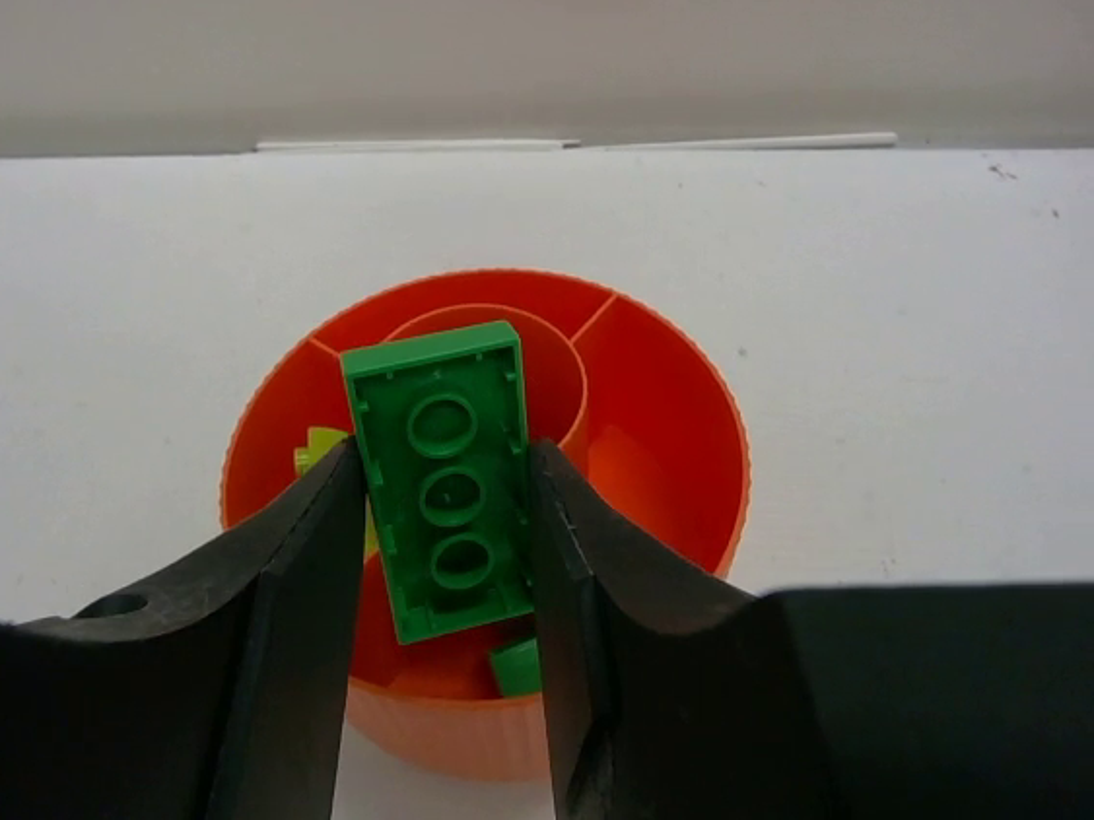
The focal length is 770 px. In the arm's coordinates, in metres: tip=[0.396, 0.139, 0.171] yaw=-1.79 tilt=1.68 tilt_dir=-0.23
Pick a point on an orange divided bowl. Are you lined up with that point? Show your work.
Orange divided bowl: pixel (634, 403)
Going straight down, the gripper lands at: (449, 458)
Offset right in the image ≈ 0.052 m
Offset up in the image ≈ 0.095 m
Image right, in the arm's axes = (cos(yaw), sin(yaw)) = (cos(-1.79), sin(-1.79)) = (-0.217, -0.976)
Image up, in the arm's axes = (-sin(yaw), cos(yaw)) = (0.976, -0.217)
Move = offset right · image right + offset up · image up = 0.052 · (-0.217, -0.976) + 0.095 · (0.976, -0.217) = (0.081, -0.071) m
New position = tip + move = (0.396, 0.139) + (0.081, -0.071) = (0.477, 0.068) m
Distance to move = √(0.081² + (-0.071)²) = 0.108 m
Lined up (within 0.02 m)? 0.108 ≥ 0.02, so no
